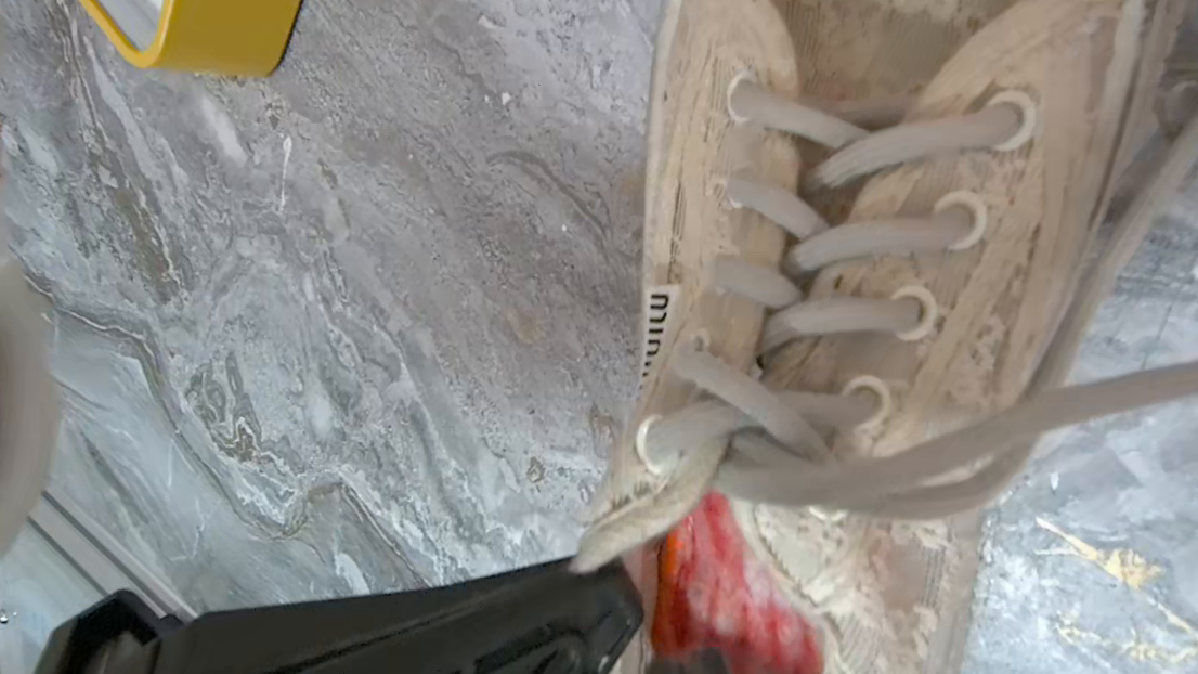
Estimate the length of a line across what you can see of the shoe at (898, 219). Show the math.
Physical size ≈ 8.0 cm
Edges: (649, 138), (1077, 278)
Size in pixels = √((1077 - 649)² + (278 - 138)²) = 450 px
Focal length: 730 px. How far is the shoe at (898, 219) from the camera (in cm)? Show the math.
Depth = focal length · physical size / size in pixels = 730 · 8.0 / 450 = 13.0 cm
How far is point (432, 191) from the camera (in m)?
0.244
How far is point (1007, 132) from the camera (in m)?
0.112
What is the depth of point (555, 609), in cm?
12.7
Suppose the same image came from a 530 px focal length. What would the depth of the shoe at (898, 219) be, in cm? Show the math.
Depth = focal length · physical size / size in pixels = 530 · 8.0 / 450 = 9.4 cm
